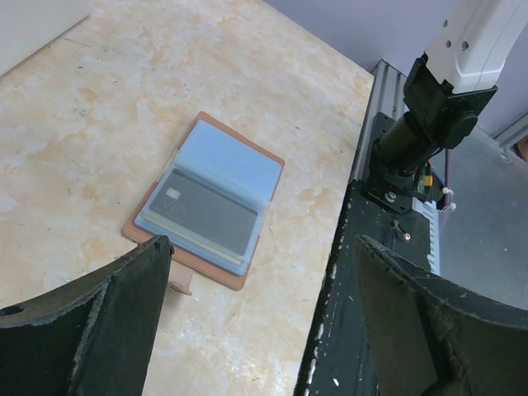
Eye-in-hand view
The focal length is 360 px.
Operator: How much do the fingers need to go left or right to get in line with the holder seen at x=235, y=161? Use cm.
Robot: 2.5 cm to the left.
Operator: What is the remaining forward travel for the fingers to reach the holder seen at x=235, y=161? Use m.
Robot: Around 0.169 m.
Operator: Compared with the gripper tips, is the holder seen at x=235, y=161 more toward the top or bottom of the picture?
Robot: Top.
